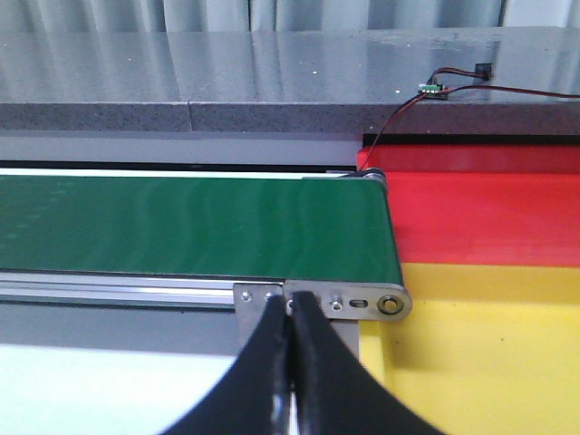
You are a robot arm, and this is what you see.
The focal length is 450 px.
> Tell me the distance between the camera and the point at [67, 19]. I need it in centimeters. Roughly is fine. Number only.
114
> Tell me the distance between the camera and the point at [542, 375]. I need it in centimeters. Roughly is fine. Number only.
30
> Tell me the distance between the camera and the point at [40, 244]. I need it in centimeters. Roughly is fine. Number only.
34
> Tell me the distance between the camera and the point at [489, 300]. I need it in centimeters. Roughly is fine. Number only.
36
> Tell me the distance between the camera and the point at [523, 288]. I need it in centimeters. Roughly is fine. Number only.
36
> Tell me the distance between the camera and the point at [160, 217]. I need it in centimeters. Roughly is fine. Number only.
37
